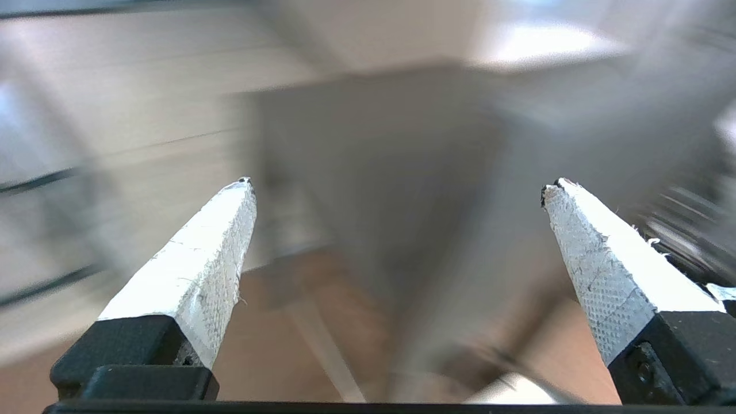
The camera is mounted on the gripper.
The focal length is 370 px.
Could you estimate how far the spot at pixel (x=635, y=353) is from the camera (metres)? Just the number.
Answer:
0.08
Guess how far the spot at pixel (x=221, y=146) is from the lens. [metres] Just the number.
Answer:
1.29
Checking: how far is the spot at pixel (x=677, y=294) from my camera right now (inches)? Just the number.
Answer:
3
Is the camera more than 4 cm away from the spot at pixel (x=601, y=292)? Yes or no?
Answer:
yes
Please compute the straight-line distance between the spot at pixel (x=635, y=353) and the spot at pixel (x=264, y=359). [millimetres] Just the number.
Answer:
859
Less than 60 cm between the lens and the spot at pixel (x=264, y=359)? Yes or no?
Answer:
no
